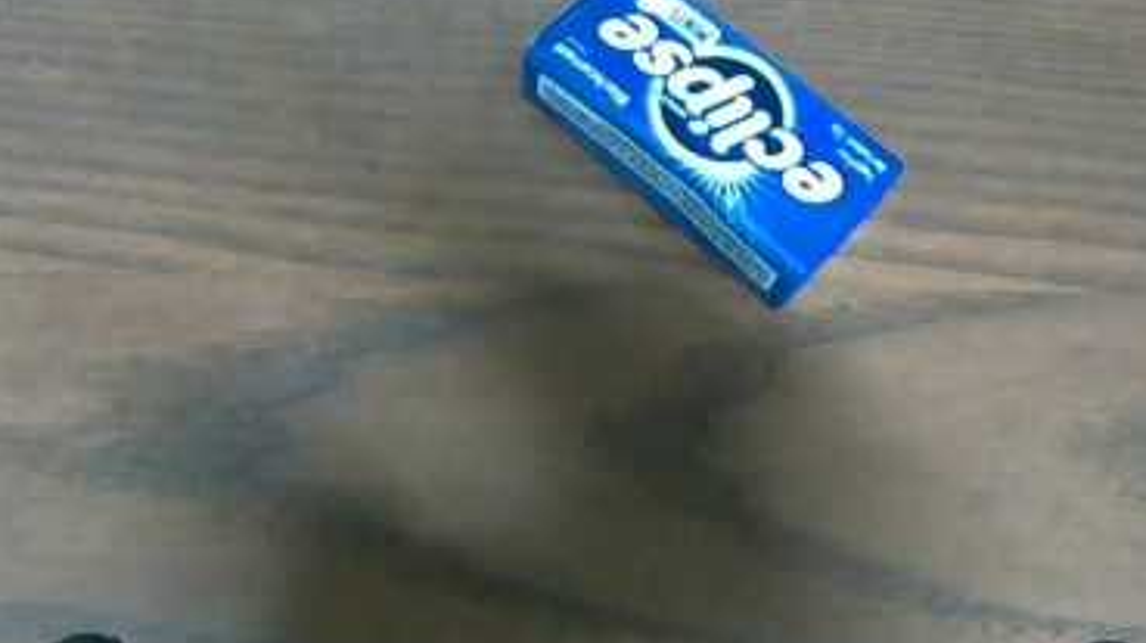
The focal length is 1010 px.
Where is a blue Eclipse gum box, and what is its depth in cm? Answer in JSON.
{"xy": [759, 169], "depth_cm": 20.6}
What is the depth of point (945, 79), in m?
0.246
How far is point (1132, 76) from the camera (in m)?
0.250
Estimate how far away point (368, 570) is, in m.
0.195
